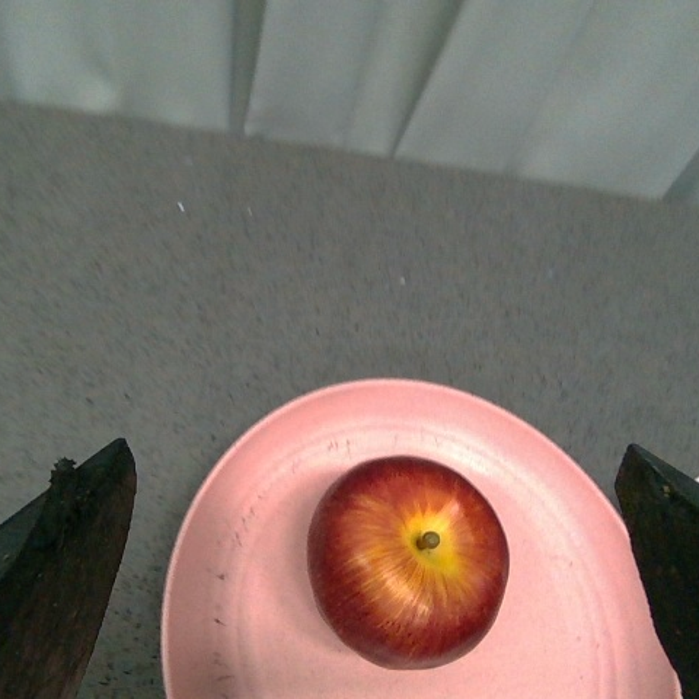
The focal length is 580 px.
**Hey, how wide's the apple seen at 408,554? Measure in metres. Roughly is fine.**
0.08 metres.

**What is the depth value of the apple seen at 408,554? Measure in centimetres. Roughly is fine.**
21 centimetres.

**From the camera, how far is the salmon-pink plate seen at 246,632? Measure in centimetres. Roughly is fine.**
24 centimetres.

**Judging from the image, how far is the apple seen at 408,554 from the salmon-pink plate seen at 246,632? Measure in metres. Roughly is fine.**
0.09 metres.

